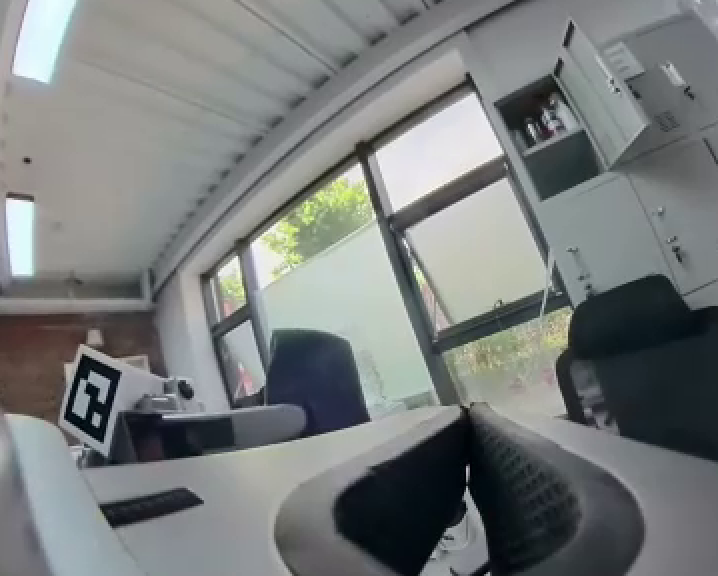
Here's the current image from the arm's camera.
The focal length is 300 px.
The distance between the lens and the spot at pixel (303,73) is 1.84 meters.
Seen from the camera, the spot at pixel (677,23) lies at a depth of 0.43 meters.
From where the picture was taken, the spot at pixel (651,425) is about 0.54 meters away.
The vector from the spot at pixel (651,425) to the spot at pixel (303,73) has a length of 2.54 meters.
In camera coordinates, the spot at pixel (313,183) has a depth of 2.56 meters.
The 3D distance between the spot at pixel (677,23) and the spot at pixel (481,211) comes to 1.41 meters.
